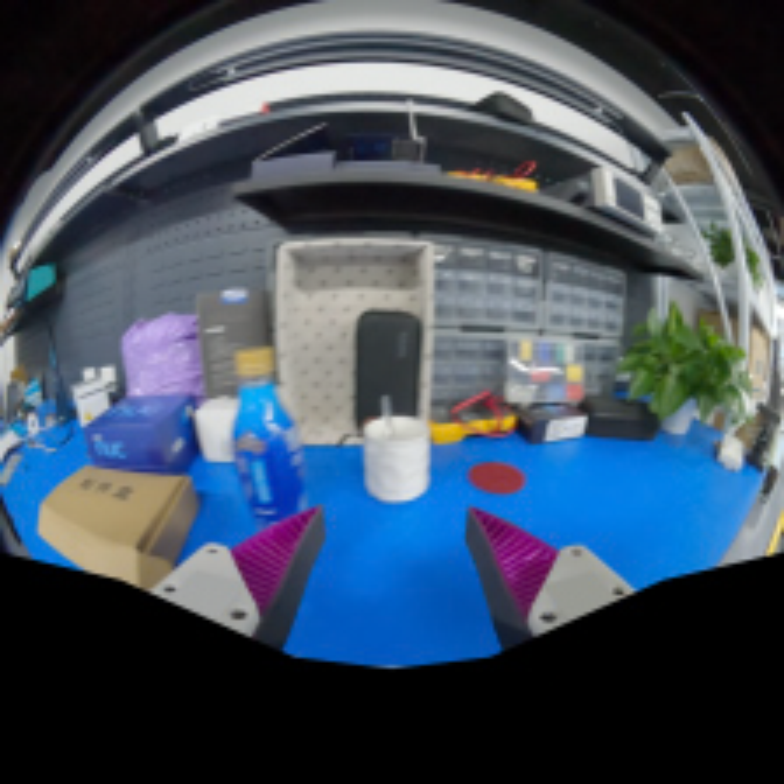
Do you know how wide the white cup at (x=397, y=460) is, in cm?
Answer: Approx. 8.0 cm.
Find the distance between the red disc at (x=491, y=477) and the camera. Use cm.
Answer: Approx. 43.5 cm.
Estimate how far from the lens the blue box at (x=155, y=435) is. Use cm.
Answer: Approx. 33.4 cm.
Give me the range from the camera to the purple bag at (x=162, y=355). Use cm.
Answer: Approx. 46.9 cm.
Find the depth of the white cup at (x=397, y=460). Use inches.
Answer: Approx. 14.3 in.
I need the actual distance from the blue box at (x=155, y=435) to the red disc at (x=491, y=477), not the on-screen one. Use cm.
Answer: Approx. 50.5 cm.
